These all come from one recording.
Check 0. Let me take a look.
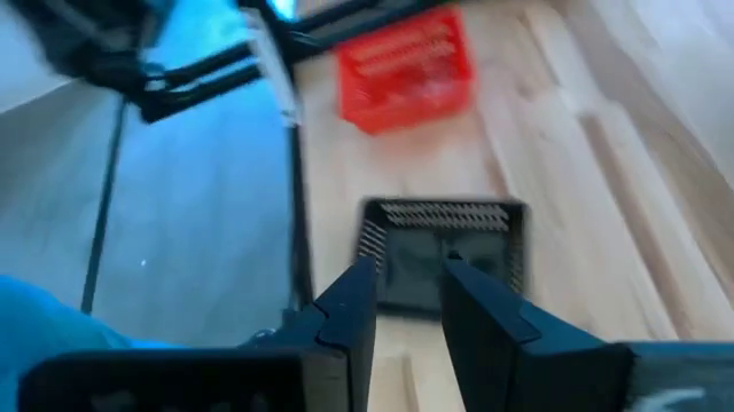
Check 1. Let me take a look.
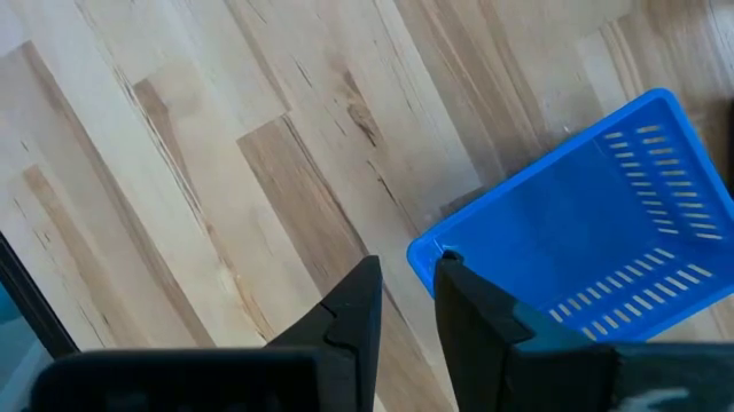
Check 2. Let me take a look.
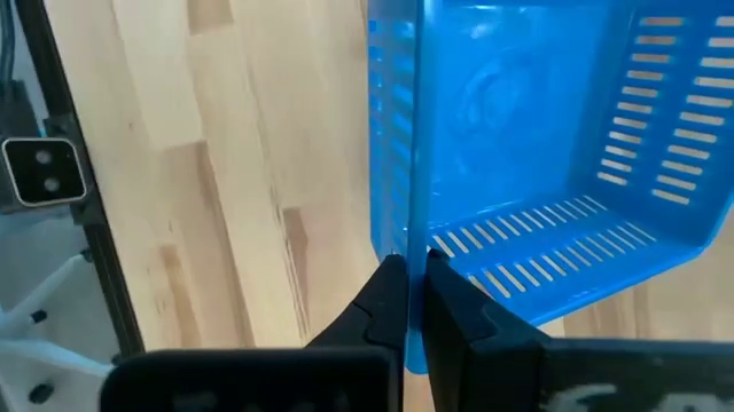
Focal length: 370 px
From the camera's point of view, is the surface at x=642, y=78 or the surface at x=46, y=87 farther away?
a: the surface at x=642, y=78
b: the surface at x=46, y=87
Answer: b: the surface at x=46, y=87
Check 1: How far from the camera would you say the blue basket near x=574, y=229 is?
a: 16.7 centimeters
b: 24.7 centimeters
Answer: b: 24.7 centimeters
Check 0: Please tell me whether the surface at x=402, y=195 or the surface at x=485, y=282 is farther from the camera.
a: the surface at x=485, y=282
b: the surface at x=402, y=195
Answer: b: the surface at x=402, y=195
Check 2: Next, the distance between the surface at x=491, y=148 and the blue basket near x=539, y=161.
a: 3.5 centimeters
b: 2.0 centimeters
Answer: a: 3.5 centimeters
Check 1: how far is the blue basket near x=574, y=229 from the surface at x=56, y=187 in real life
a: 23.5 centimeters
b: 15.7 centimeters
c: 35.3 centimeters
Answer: c: 35.3 centimeters
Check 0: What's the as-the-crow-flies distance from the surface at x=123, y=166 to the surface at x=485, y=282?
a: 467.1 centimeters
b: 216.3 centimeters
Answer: b: 216.3 centimeters
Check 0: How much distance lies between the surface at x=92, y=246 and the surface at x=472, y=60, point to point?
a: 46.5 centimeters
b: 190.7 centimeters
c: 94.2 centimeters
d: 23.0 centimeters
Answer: b: 190.7 centimeters
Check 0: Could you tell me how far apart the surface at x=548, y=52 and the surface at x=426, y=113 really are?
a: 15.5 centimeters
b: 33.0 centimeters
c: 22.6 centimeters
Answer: a: 15.5 centimeters
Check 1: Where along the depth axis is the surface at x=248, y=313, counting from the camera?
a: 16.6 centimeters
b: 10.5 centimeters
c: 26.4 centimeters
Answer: c: 26.4 centimeters
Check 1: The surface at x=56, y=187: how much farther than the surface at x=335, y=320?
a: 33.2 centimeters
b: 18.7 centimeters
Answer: b: 18.7 centimeters
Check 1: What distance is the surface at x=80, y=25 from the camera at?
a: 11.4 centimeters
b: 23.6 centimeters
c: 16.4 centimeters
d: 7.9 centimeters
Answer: b: 23.6 centimeters
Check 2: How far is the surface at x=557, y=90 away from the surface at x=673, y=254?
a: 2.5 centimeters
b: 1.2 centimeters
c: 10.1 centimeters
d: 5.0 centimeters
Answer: c: 10.1 centimeters
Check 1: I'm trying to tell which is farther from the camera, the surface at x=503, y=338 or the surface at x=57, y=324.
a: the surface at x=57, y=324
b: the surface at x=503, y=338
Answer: a: the surface at x=57, y=324
